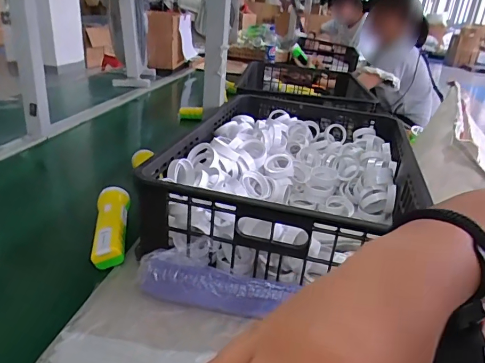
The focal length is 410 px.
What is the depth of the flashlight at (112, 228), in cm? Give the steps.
Edges: (116, 186), (105, 269)
Actual size ≈ 12.9 cm
Size in the image = √((116 − 105)² + (269 − 186)²) = 84 px
Distance from the camera = focal length × actual size / size in the image = 410 × 12.9 / 84 = 63.0 cm
